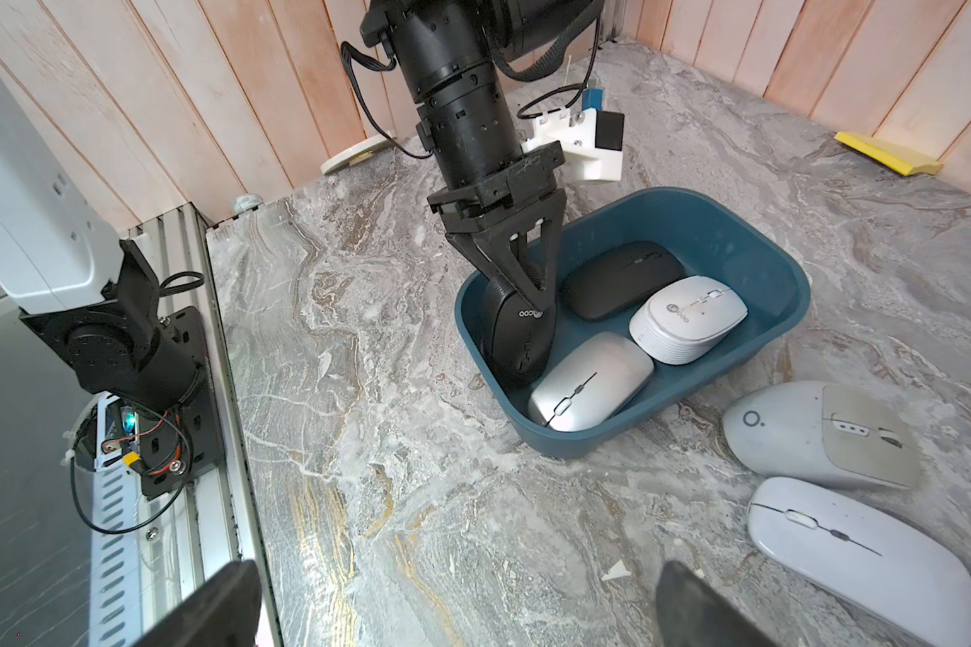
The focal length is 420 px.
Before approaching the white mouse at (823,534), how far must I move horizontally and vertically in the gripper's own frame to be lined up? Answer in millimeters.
222 mm to the right, 126 mm down.
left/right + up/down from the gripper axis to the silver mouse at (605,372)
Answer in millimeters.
114 mm to the right, 82 mm down.
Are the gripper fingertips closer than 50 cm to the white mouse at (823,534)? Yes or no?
Yes.
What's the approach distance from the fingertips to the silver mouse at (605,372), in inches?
Roughly 9.0 in.
